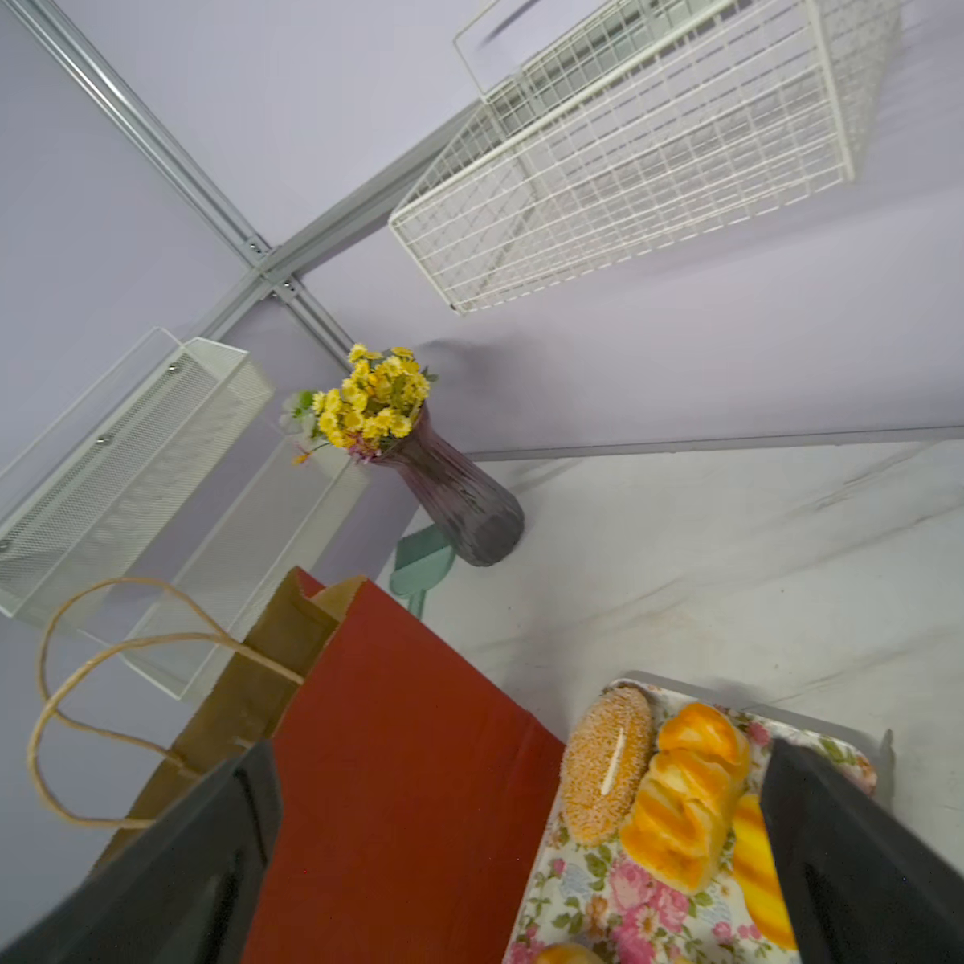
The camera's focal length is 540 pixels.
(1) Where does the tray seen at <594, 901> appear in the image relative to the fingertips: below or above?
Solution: Below.
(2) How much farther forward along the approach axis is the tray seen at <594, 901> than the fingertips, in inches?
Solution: About 6.5 in.
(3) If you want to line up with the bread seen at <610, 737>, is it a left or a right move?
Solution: Right.
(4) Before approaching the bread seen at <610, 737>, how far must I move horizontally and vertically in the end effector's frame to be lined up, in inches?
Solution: Right: 2.9 in and down: 10.8 in.
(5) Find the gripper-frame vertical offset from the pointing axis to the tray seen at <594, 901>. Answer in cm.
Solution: Down: 36.0 cm.
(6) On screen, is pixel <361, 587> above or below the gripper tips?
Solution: Above.
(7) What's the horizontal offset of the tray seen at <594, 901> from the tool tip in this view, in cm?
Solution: Right: 5.9 cm.
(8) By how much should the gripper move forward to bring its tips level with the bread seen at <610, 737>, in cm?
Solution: About 23.0 cm.
